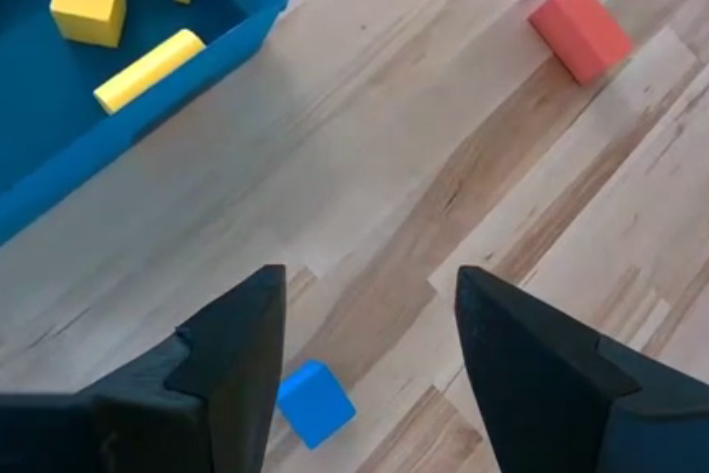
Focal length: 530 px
**Question:** For a two-finger grasp, how wide is the small blue cube? [centimeters] A rough figure will do.
**Answer:** Approximately 3 centimeters.

**Question:** Could you check which is nearer to the camera, the small blue cube or the red-orange block?
**Answer:** The closer one is the small blue cube.

